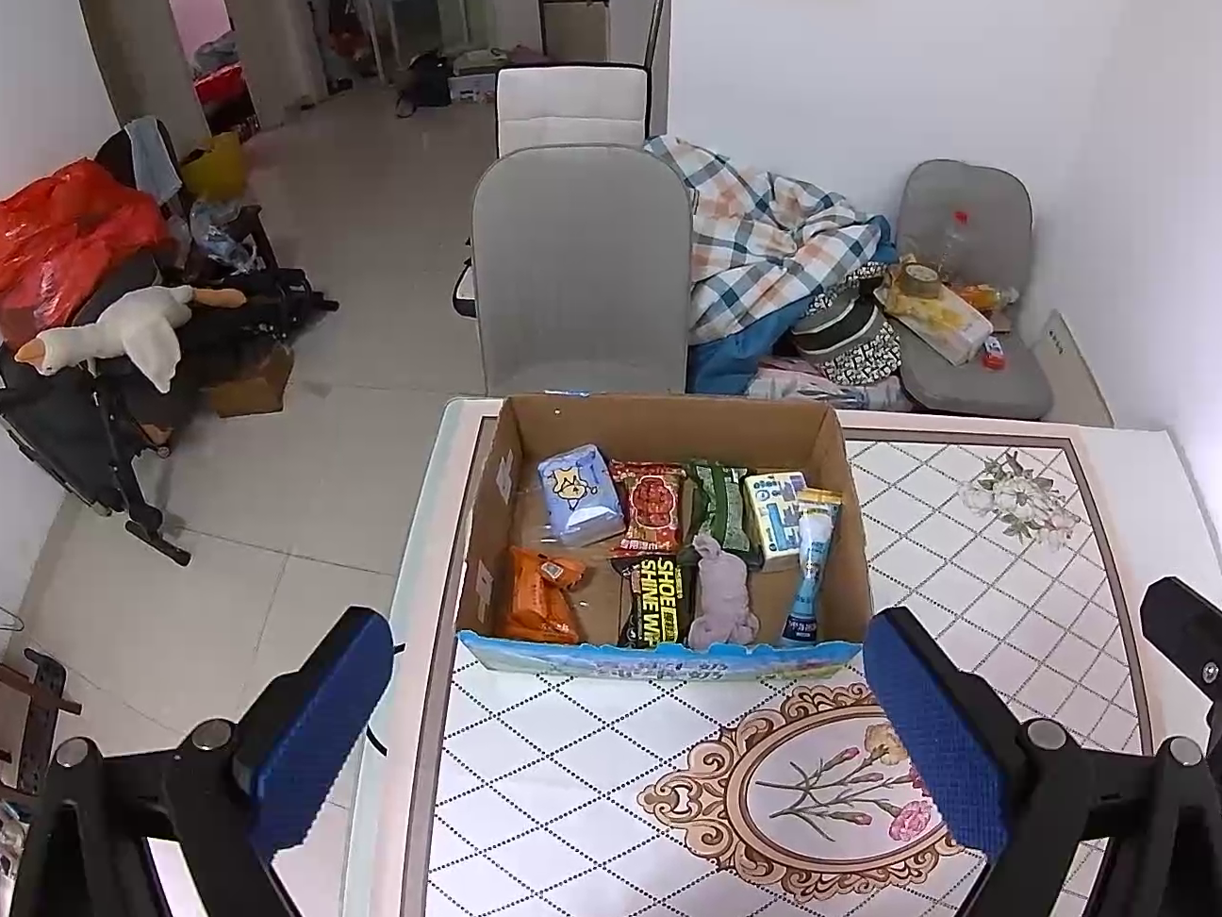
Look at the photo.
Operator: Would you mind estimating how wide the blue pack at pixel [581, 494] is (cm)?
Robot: 7.5 centimetres
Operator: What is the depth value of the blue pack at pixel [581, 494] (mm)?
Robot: 587 millimetres
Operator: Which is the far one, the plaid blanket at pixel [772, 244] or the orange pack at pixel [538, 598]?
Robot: the plaid blanket
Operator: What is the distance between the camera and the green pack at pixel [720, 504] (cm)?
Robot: 55.3 centimetres
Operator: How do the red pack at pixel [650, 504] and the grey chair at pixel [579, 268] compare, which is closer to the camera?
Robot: the red pack
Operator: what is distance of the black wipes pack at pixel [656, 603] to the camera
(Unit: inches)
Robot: 20.7 inches
